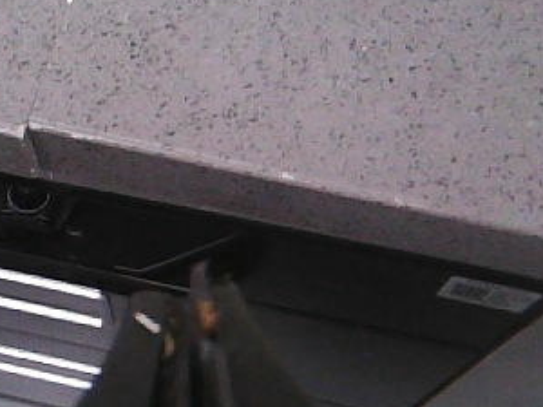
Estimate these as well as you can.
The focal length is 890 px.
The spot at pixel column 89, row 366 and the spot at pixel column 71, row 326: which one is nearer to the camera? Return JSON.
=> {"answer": "spot at pixel column 71, row 326"}
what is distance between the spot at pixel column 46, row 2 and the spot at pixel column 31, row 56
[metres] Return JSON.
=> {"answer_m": 0.026}
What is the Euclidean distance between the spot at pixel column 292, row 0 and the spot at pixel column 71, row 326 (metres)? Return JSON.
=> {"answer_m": 0.390}
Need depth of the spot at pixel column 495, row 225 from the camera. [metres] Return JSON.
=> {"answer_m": 0.319}
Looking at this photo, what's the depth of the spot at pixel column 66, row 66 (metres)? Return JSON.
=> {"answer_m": 0.327}
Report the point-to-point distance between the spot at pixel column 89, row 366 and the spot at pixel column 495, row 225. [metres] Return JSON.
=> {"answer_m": 0.538}
